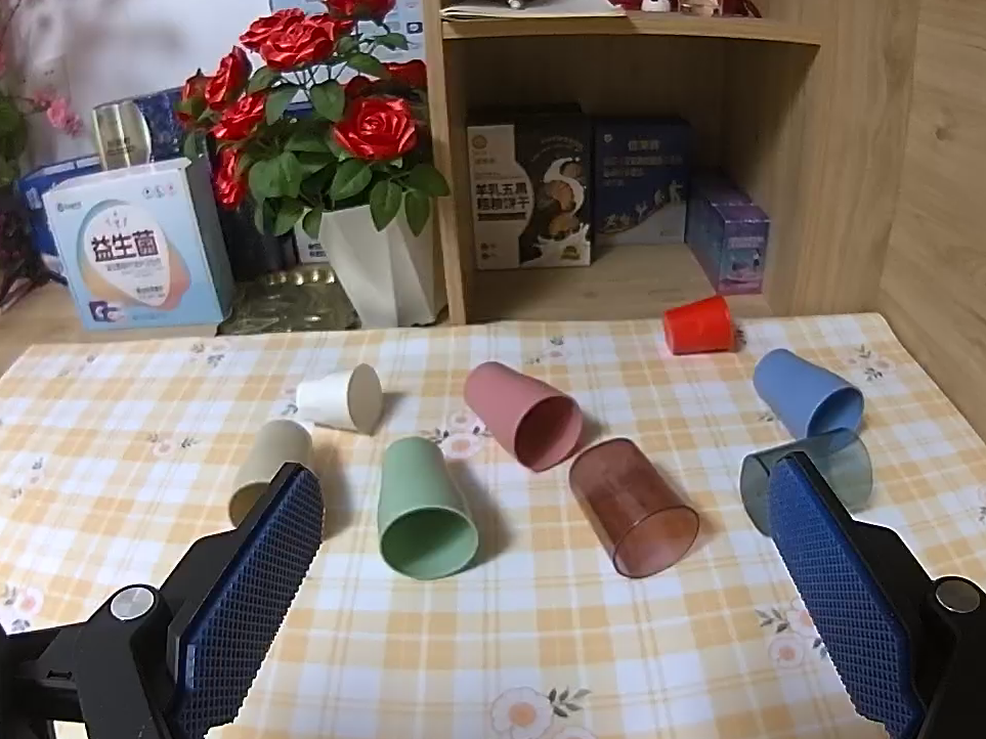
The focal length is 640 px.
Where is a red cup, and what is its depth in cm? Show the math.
Pixel: (696, 324)
Edges: (665, 335), (733, 321)
Span in pixels = sqrt((733 - 665)^2 + (335 - 321)^2) = 69 px
Actual span: about 7.6 cm
Depth = focal length * actual span / span in pixels = 640 * 7.6 / 69 = 70.5 cm
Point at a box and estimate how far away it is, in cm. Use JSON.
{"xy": [136, 253], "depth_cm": 77.2}
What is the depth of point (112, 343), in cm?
74.1
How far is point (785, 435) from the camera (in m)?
0.566
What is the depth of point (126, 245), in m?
0.765
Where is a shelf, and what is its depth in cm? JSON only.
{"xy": [623, 28], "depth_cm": 59.3}
